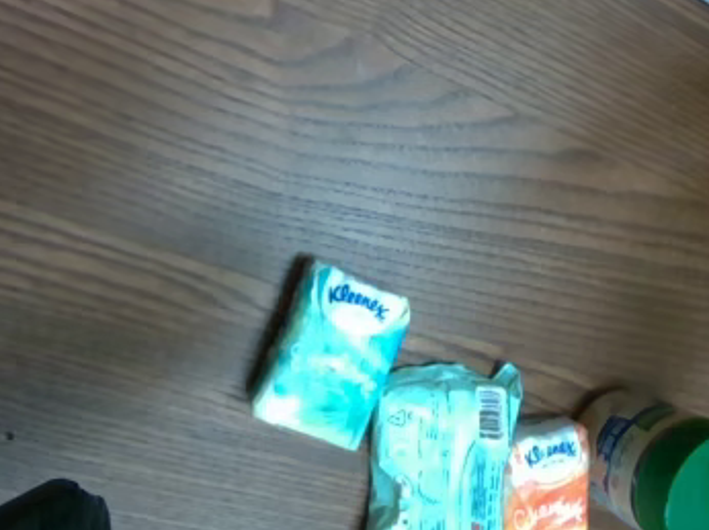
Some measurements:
Is a 10 cm forward movement of the gripper going to overshoot the green-lidded bottle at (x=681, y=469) with the fingertips?
a: No b: Yes
-> a
Holding the gripper in place, does the green-lidded bottle have to shift left to align with it horizontally?
a: No b: Yes
-> b
